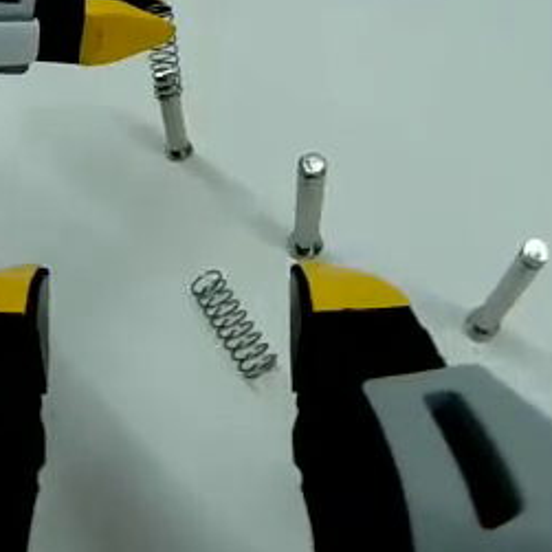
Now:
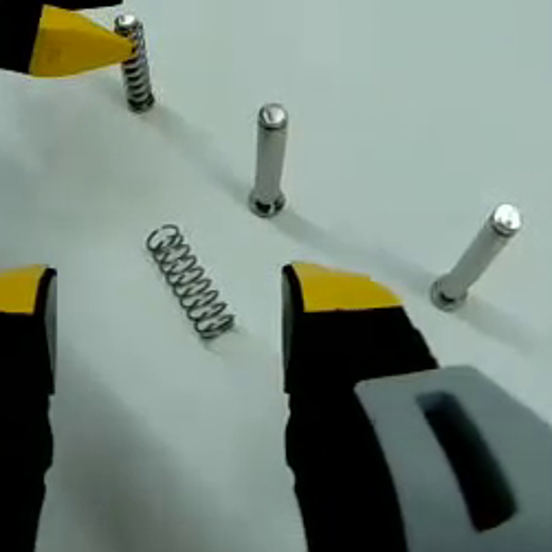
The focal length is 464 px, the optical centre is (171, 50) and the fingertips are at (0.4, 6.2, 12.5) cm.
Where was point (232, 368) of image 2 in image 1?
[271, 405]
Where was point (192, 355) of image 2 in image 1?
[235, 394]
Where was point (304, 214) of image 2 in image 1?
[341, 255]
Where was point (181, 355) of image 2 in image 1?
[223, 395]
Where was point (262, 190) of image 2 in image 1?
[302, 234]
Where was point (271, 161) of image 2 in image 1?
[310, 207]
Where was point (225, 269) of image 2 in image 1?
[266, 311]
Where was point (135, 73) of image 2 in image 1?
[175, 124]
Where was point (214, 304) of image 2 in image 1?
[257, 344]
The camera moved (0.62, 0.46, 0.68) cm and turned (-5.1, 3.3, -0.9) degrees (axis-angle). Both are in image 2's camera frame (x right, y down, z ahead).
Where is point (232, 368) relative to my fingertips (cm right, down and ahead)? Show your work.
Same point in image 1: (271, 405)
Lens distortion: too large to triangulate
Estimated depth ≈ 14.3 cm
Right of the camera ≈ 2.3 cm
Down from the camera ≈ 11.9 cm
From the fingertips = (right, down, depth) - fingertips = (2.3, 11.9, 14.3) - (0.4, 6.2, 12.5) = (1.9, 5.7, 1.8) cm
Between the fingers? no
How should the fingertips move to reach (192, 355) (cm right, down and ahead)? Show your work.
Same point in image 1: (235, 394)
Lens distortion: too large to triangulate
Estimated depth ≈ 14.9 cm
Right of the camera ≈ 0.8 cm
Down from the camera ≈ 11.6 cm
From the fingertips = (right, down, depth) - fingertips = (0.8, 11.6, 14.9) - (0.4, 6.2, 12.5) = (0.4, 5.4, 2.4) cm
Between the fingers? no
